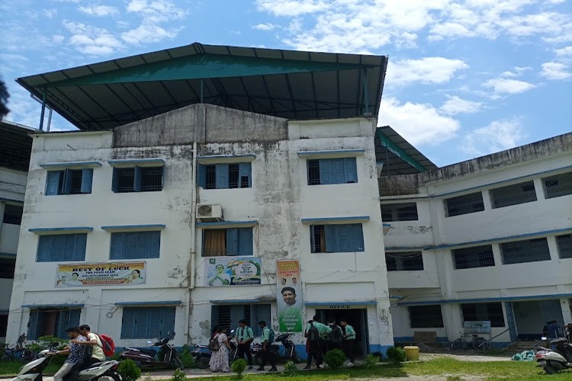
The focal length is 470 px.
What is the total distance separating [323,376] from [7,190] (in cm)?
1523

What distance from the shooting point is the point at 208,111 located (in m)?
17.4

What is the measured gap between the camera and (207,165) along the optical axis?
1708 centimetres

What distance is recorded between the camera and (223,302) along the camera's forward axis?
15.5m

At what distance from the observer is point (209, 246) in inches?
639

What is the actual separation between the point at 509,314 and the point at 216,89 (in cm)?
1497

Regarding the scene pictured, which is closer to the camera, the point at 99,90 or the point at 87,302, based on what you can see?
the point at 87,302

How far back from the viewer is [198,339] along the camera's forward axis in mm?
15266

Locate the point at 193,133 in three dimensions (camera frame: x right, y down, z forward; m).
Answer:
(-3.37, -2.07, 17.22)

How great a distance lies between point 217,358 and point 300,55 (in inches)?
421

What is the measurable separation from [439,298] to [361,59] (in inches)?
422

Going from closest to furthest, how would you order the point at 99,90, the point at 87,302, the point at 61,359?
1. the point at 61,359
2. the point at 87,302
3. the point at 99,90

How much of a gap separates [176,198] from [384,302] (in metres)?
7.87

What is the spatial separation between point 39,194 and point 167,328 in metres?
6.83

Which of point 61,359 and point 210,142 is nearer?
point 61,359

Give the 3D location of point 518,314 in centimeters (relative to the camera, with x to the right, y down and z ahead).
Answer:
(1026, 546, 2083)

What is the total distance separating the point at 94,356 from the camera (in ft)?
26.8

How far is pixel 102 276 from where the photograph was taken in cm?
1603

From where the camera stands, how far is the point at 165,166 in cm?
1692

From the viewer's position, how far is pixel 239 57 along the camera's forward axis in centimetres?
1784

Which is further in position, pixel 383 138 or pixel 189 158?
pixel 383 138

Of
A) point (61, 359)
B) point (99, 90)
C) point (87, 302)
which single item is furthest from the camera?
point (99, 90)

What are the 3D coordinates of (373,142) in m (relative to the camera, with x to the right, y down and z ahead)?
(3.07, -1.70, 16.64)
